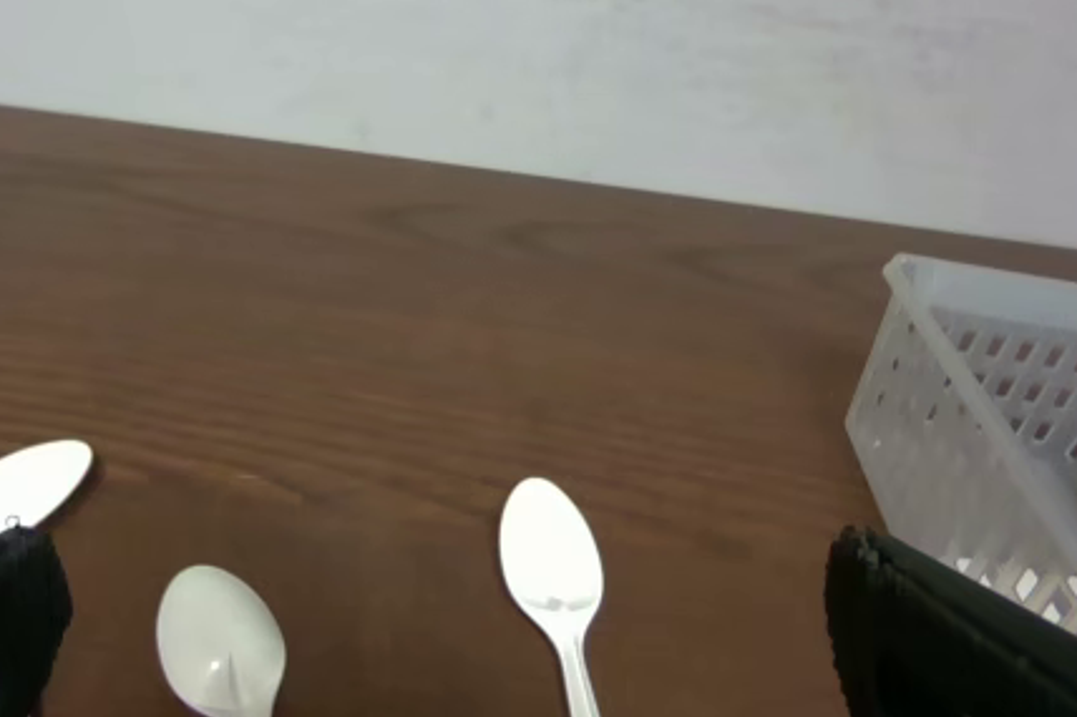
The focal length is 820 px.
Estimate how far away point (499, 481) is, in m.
0.344
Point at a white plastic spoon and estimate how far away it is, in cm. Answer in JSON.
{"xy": [23, 484], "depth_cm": 29.5}
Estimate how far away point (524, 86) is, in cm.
57.8
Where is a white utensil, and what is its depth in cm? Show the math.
Pixel: (220, 645)
Opposite edges: (156, 637), (282, 662)
Apparent span = √((282 − 156)² + (662 − 637)²) = 128 px
Physical span ≈ 4.1 cm
Depth = focal length × physical span / apparent span = 820 × 4.1 / 128 = 26.3 cm
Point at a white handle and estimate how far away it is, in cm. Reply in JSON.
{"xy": [572, 645], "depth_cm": 27.7}
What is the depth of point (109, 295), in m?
0.419
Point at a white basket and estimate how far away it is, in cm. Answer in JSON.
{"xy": [1043, 421], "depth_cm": 38.0}
